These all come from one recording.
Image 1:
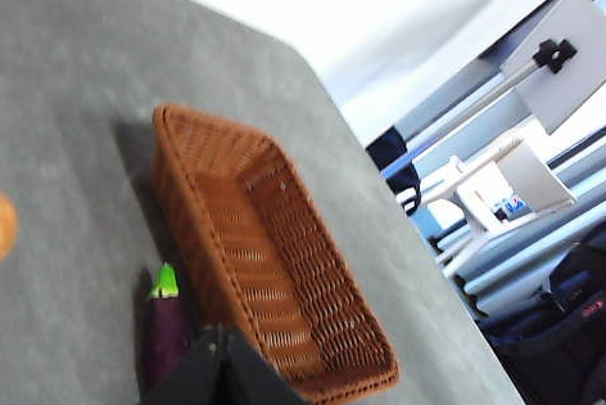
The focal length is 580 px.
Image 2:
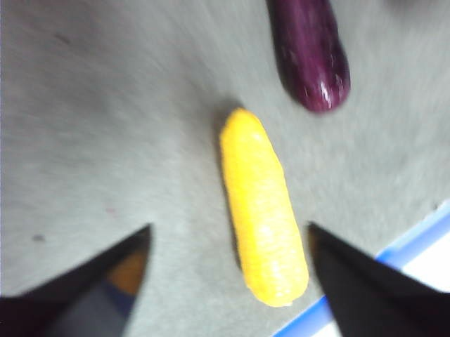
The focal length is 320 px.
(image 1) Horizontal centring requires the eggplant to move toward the right.
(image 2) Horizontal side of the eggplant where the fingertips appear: left
